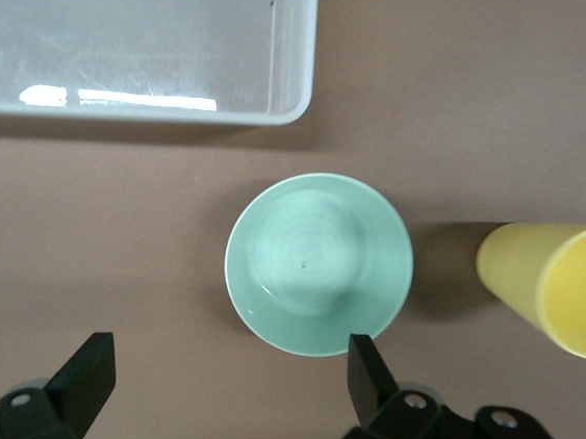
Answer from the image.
1. Would the gripper still be short of the cup @ x=531, y=263 after advancing 5 cm in the direction it points? True or false?
True
2. What left-right and up-down translation of the end effector aligns it with the cup @ x=531, y=263, leaving depth alone (centimeters)? Use signs: + is left and down.
(-17.2, -2.2)
